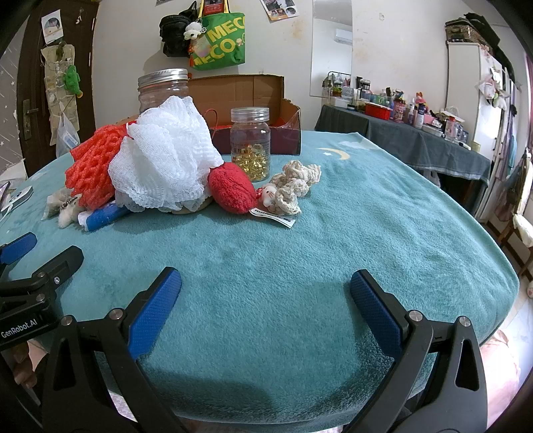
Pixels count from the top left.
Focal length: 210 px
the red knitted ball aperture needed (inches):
1.2
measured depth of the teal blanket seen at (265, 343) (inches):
3.1
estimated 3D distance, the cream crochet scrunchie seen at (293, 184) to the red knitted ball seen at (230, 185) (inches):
1.9
